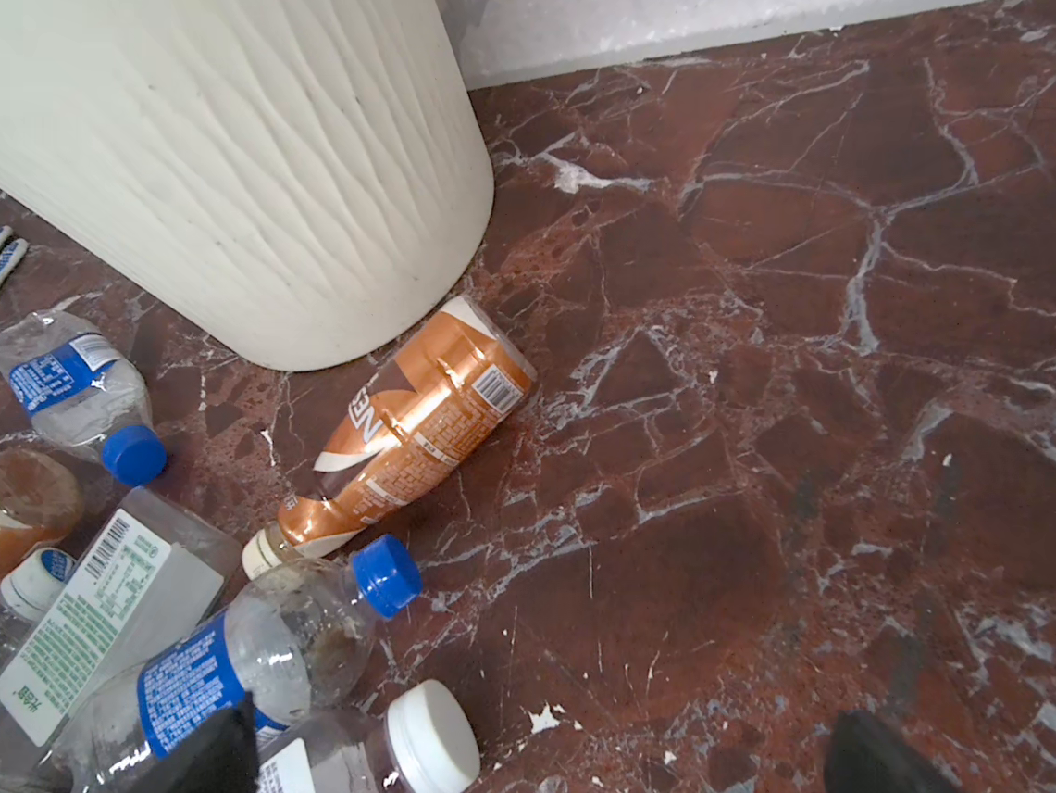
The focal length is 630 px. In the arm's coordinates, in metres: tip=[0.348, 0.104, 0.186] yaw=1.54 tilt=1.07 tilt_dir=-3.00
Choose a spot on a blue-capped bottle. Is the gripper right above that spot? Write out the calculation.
Blue-capped bottle: pixel (288, 644)
Where the gripper would land: (672, 784)
Error right in the image: about -0.138 m
Error up in the image: about 0.046 m
Image right, in the arm's axes = (cos(yaw), sin(yaw)) = (cos(1.54), sin(1.54)) = (0.031, 1.000)
Image up, in the arm's axes = (-sin(yaw), cos(yaw)) = (-1.000, 0.031)
Move = error right * image right + error up * image up = -0.138 * (0.031, 1.000) + 0.046 * (-1.000, 0.031) = (-0.050, -0.137) m
Goal = tip + move = (0.348, 0.104) + (-0.050, -0.137) = (0.298, -0.033) m
Distance to move = sqrt((-0.050)^2 + (-0.137)^2) = 0.146 m
Lined up (within 0.02 m)? 0.146 >= 0.02, so no
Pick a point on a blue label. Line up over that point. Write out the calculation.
Blue label: pixel (59, 373)
Where the gripper would land: (672, 784)
Error right in the image: about -0.355 m
Error up in the image: about 0.217 m
Image right, in the arm's axes = (cos(yaw), sin(yaw)) = (cos(1.54), sin(1.54)) = (0.031, 1.000)
Image up, in the arm's axes = (-sin(yaw), cos(yaw)) = (-1.000, 0.031)
Move = error right * image right + error up * image up = -0.355 * (0.031, 1.000) + 0.217 * (-1.000, 0.031) = (-0.228, -0.348) m
Goal = tip + move = (0.348, 0.104) + (-0.228, -0.348) = (0.120, -0.244) m
Distance to move = sqrt((-0.228)^2 + (-0.348)^2) = 0.416 m
Already lined up (within 0.02 m)? 0.416 >= 0.02, so no
